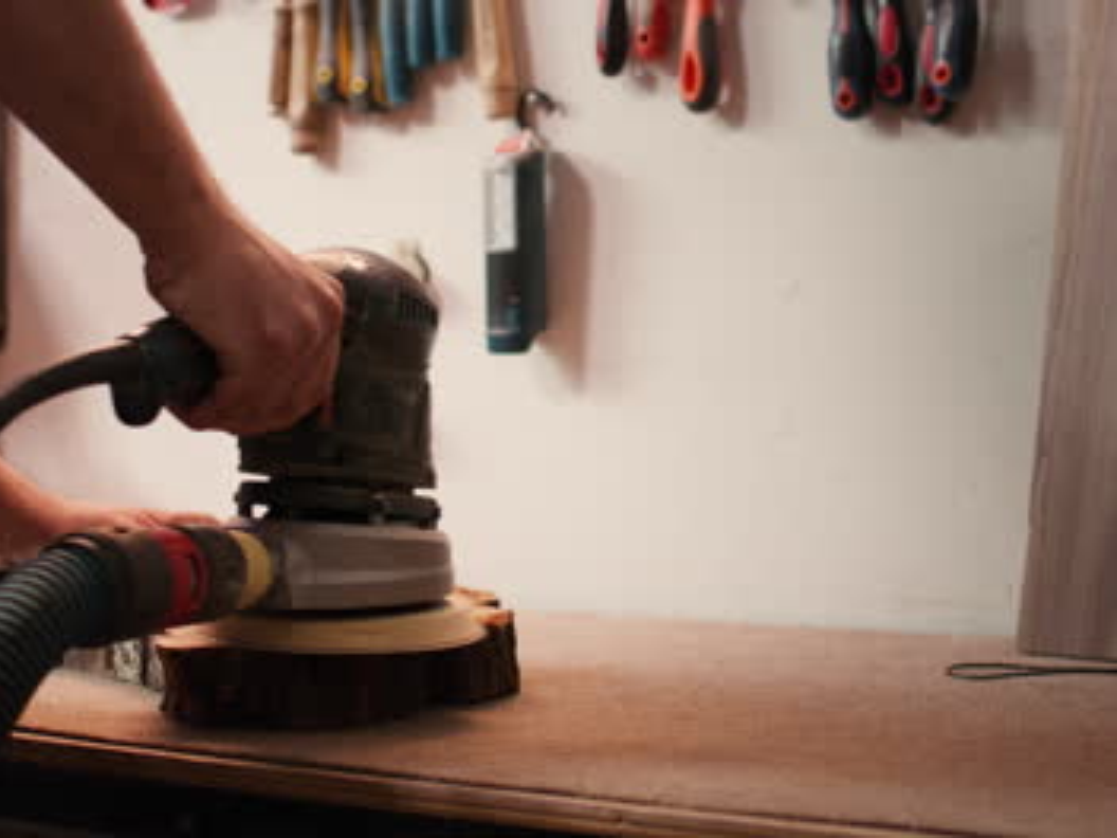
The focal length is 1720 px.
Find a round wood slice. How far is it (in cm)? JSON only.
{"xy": [337, 671], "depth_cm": 101.1}
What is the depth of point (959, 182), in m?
1.449
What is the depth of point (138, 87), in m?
0.846
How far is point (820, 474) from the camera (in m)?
1.515
